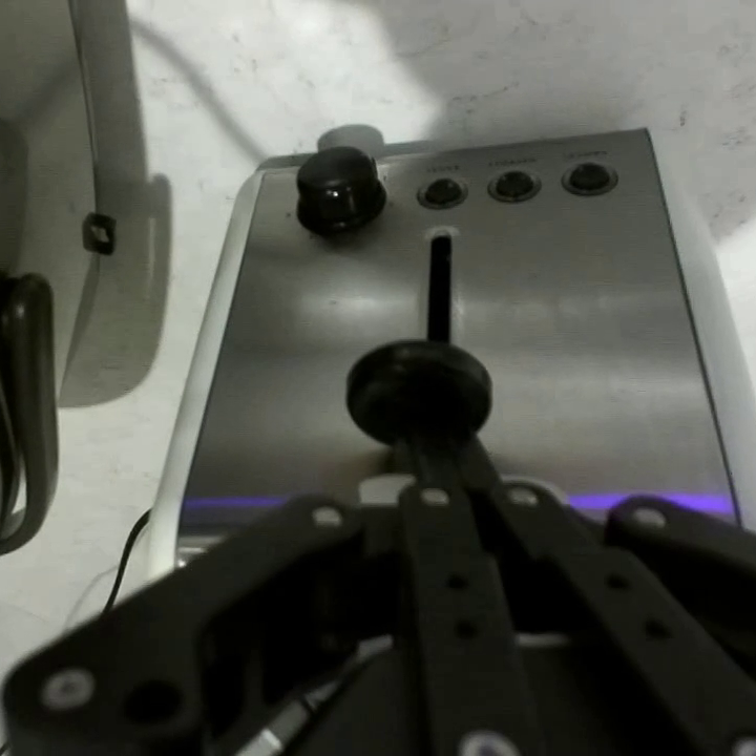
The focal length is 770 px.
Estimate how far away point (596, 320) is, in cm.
20.2
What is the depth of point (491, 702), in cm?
7.5
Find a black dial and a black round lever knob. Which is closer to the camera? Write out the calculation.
Black dial: at (338, 190), depth ≈ 23.7 cm
Black round lever knob: at (419, 387), depth ≈ 16.5 cm
Comparison: 16.5 < 23.7
Closer: black round lever knob
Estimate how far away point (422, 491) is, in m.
0.127
